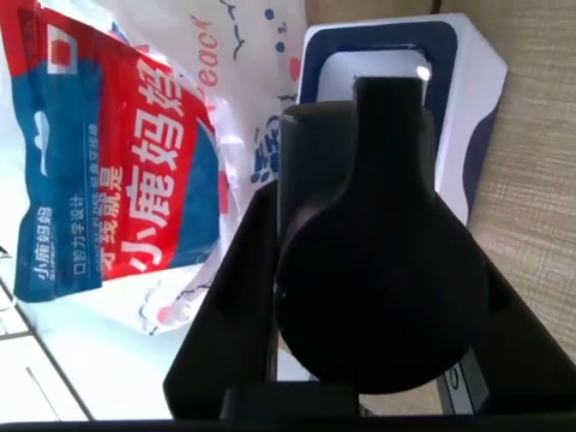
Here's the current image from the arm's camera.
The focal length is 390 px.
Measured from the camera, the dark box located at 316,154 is 90 millimetres away.
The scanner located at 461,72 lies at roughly 158 millimetres from the camera.
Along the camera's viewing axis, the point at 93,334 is 2141 millimetres out.
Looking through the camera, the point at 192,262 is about 283 millimetres away.
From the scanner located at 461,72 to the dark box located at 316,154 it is 105 millimetres.
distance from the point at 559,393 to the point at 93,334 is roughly 2419 millimetres
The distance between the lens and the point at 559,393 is 64 millimetres.
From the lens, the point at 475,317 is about 64 millimetres away.
